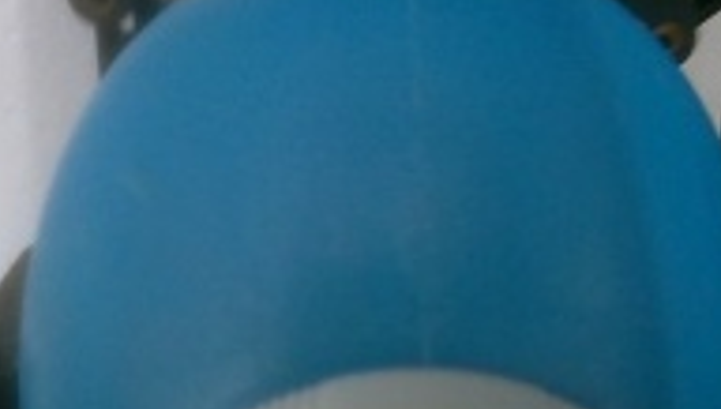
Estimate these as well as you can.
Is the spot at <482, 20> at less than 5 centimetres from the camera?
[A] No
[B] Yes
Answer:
A
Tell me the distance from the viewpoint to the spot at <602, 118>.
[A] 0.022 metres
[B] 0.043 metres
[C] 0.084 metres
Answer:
C
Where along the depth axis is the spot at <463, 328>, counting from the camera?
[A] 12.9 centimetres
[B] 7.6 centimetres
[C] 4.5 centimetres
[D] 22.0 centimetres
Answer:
B
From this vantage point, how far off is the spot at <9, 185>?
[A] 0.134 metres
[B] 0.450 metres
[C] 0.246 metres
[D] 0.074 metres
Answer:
C
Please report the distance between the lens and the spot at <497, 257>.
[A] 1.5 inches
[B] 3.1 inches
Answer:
B
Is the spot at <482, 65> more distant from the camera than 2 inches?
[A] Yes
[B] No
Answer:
A
